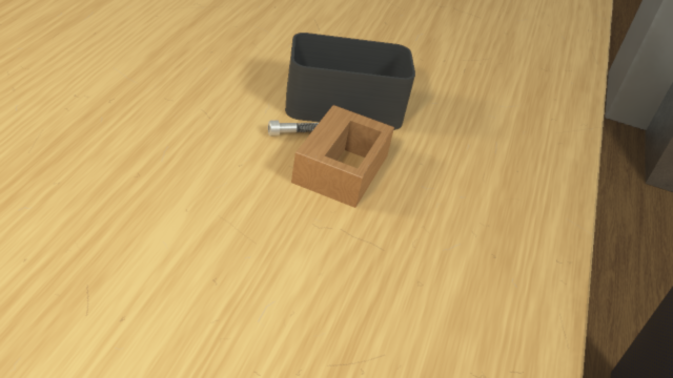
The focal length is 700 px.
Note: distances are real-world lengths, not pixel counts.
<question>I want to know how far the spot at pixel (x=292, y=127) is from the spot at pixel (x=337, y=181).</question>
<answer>around 76mm</answer>
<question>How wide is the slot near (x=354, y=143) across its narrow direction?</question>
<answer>around 25mm</answer>
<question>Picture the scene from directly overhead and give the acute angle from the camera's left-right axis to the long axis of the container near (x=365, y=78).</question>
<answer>around 1 deg</answer>
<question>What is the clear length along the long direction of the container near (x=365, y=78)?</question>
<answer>around 94mm</answer>
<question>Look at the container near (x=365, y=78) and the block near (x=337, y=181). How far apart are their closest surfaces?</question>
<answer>around 15mm</answer>
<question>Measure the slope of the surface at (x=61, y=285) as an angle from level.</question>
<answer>around 0 deg</answer>
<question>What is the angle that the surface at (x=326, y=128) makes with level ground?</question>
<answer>around 0 deg</answer>
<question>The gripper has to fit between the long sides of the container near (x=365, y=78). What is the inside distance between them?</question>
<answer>around 50mm</answer>
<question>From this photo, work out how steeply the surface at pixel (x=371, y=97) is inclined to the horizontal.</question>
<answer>around 90 deg</answer>
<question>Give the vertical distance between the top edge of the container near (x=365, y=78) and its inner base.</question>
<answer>around 47mm</answer>
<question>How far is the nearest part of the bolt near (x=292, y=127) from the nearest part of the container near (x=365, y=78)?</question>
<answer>around 11mm</answer>
